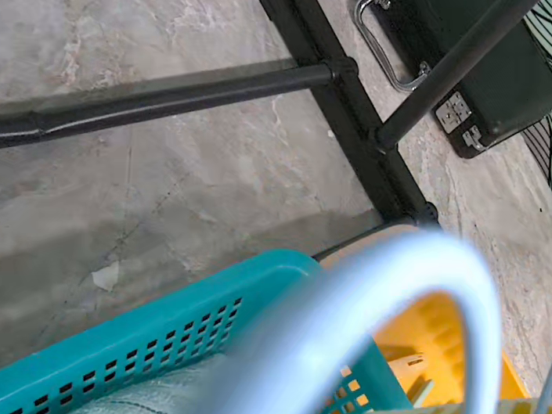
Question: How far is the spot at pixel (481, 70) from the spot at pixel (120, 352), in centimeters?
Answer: I get 48.9 centimeters.

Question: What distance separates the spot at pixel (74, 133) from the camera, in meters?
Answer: Estimated at 0.425 meters.

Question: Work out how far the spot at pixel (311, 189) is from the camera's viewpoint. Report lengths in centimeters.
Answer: Looks like 50.5 centimeters.

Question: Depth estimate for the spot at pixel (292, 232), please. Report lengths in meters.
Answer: 0.476 meters.

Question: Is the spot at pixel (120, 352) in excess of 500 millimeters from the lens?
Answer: Nope.

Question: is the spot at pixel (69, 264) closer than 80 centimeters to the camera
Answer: Yep.

